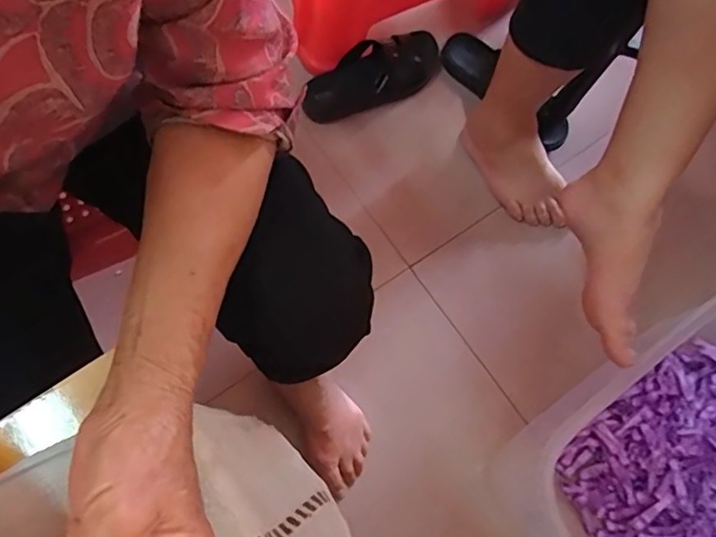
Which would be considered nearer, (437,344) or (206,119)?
(206,119)

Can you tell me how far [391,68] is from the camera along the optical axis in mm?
941

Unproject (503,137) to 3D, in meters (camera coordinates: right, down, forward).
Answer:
(0.219, -0.199, 0.882)

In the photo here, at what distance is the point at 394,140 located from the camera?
3.120 ft

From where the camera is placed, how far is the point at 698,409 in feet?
2.69

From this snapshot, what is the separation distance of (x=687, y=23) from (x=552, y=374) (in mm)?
487

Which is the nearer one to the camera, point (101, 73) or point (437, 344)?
point (101, 73)

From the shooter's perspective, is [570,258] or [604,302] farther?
[570,258]

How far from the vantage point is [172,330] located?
11.95 inches

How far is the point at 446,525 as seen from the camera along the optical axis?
801mm

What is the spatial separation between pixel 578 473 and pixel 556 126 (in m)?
0.53

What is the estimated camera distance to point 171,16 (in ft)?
0.96

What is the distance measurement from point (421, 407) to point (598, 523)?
27.2 cm

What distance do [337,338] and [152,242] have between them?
16.9 cm

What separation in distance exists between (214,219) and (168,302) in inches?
2.34

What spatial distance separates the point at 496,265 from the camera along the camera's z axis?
881mm

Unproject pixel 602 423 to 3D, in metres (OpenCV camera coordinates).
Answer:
(0.340, 0.217, 0.825)

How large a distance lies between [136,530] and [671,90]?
0.56 m

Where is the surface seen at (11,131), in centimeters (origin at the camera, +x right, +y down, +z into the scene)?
(-19.3, -7.6, 30.7)

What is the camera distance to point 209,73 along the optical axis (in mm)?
335

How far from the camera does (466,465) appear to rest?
82.3 cm

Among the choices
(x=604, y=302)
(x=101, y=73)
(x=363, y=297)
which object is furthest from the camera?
(x=604, y=302)

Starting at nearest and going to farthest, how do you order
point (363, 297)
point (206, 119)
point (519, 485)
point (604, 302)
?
1. point (206, 119)
2. point (363, 297)
3. point (604, 302)
4. point (519, 485)
